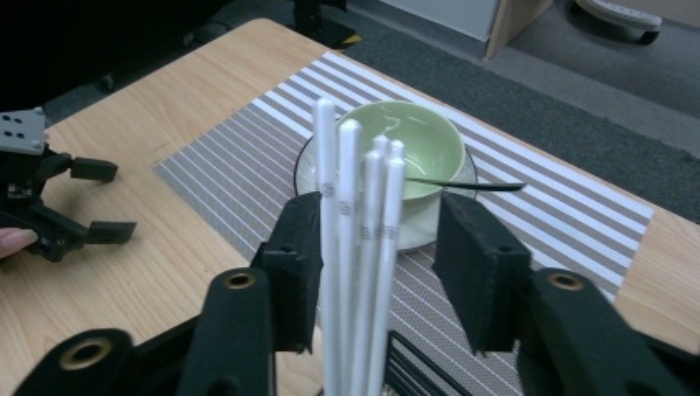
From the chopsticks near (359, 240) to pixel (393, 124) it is 24.4 centimetres.
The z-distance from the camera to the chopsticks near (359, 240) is 14.6 centimetres.
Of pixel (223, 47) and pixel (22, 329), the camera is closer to pixel (22, 329).
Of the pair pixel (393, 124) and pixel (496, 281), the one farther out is pixel (393, 124).
